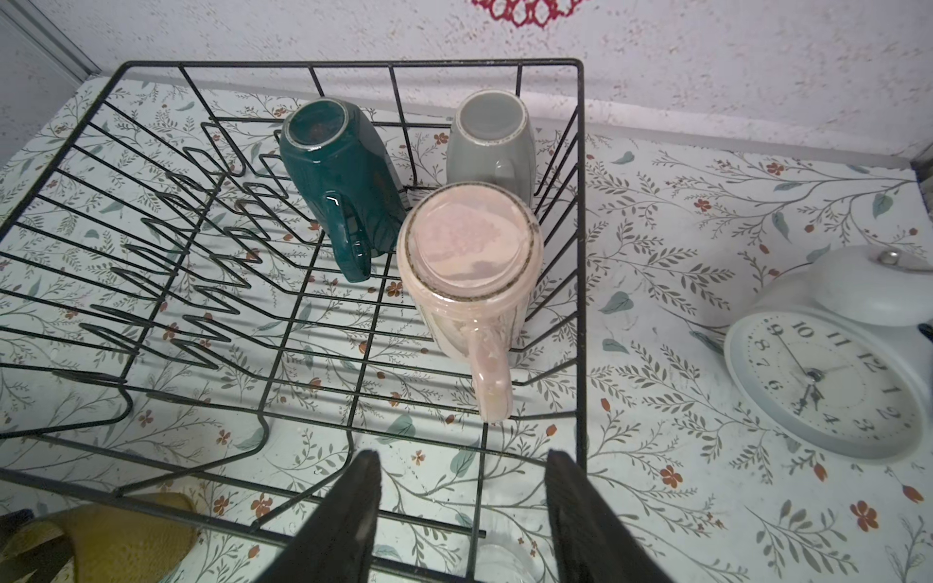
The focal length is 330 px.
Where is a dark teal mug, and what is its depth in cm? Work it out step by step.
Position in the image: (338, 171)
Edges: (308, 206), (391, 162)
Size in pixels = sqrt((391 - 308)**2 + (206 - 162)**2) = 94 px
Actual size ~ 7.4 cm
Depth = focal length * actual size / size in pixels = 330 * 7.4 / 94 = 26.0 cm
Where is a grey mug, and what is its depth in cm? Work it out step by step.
Position in the image: (491, 137)
Edges: (449, 137), (536, 152)
Size in pixels = sqrt((536 - 449)**2 + (152 - 137)**2) = 88 px
Actual size ~ 6.7 cm
Depth = focal length * actual size / size in pixels = 330 * 6.7 / 88 = 25.1 cm
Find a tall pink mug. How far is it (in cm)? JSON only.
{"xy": [470, 252], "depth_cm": 18.1}
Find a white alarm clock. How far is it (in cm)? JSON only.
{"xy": [828, 374], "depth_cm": 20.8}
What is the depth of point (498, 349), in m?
0.18
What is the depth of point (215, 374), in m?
0.32
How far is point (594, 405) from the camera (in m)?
0.28
